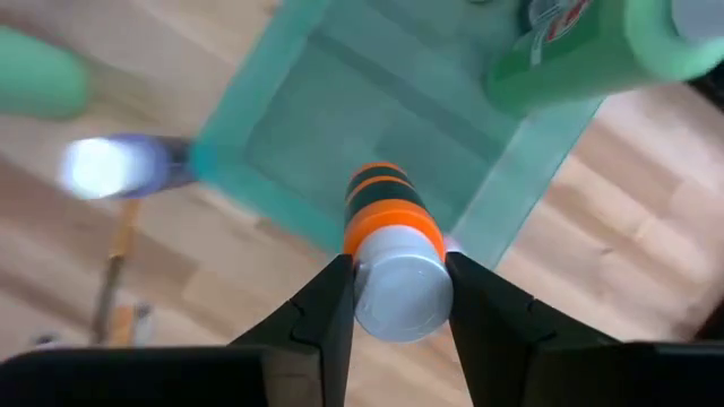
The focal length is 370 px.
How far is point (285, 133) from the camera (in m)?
0.26
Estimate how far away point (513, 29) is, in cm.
26.5
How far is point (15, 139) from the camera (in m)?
0.24
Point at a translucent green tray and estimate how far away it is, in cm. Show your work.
Location: (355, 91)
Edges: (265, 33), (538, 198)
Apparent span = √((538 − 265)² + (198 − 33)²) = 319 px
Physical span ≈ 23.5 cm
Distance = focal length × physical span ÷ apparent span = 370 × 23.5 ÷ 319 = 27.3 cm
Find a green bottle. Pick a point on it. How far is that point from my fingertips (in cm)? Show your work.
Where the fingertips would meet: pixel (404, 265), depth ≈ 10.9 cm
Green bottle: pixel (43, 75), depth ≈ 20.3 cm
Ahead = object depth − fingertip depth = 20.3 − 10.9 = 9.4 cm
Right of the fingertips ≈ -19.3 cm
Down from the fingertips ≈ -9.0 cm
Straight-line distance = √(ahead² + right² + down²) = √(9.4² + (-19.3)² + (-9.0)²) = 23.3 cm
